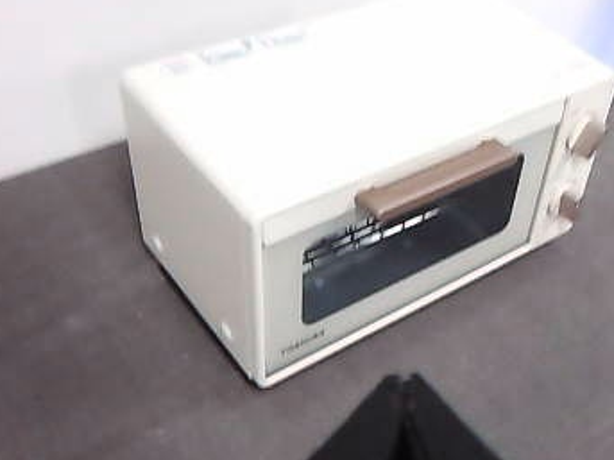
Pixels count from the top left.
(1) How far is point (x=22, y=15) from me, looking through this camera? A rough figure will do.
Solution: ~776 mm.
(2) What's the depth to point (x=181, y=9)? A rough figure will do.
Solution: ~861 mm.
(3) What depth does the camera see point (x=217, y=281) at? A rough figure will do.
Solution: ~630 mm.
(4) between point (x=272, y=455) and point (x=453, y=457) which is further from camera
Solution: Point (x=272, y=455).
